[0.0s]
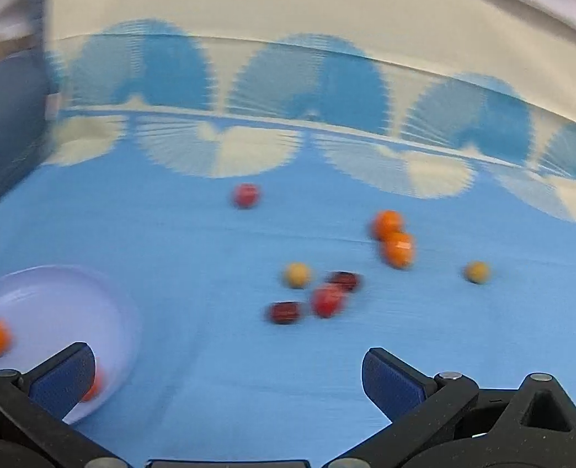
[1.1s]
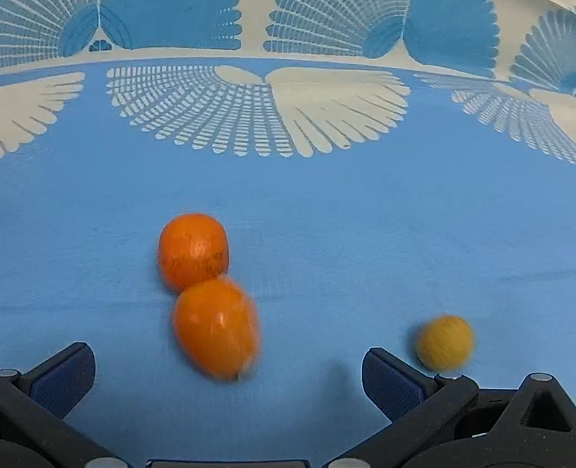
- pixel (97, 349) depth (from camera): 6.3 in.
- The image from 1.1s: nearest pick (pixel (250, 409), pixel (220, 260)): Pixel (250, 409).
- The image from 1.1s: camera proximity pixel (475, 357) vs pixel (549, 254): Pixel (475, 357).
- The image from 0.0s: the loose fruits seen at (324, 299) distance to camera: 15.2 in.
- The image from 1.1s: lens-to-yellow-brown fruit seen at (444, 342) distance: 6.4 in.
